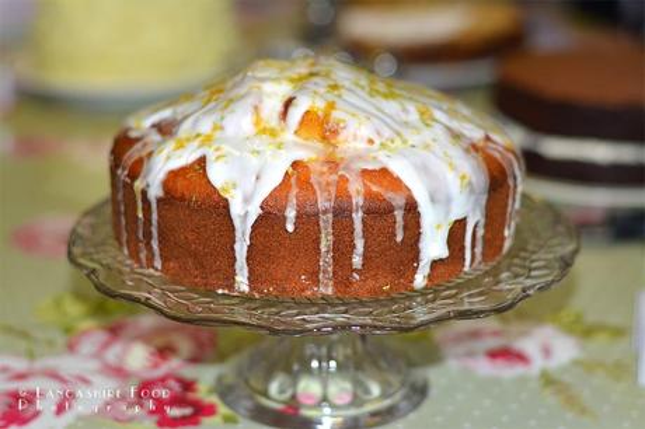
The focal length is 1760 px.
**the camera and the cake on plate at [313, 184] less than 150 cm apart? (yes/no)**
yes

